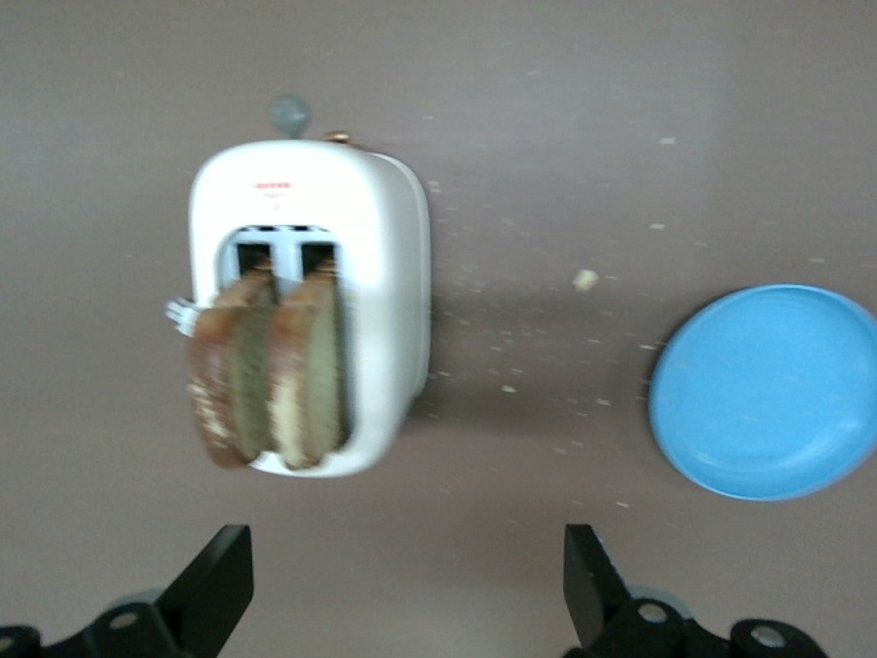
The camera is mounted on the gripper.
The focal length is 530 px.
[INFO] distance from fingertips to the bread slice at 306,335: 0.143 m
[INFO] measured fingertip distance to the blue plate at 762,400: 0.432 m
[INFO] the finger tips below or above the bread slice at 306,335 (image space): below
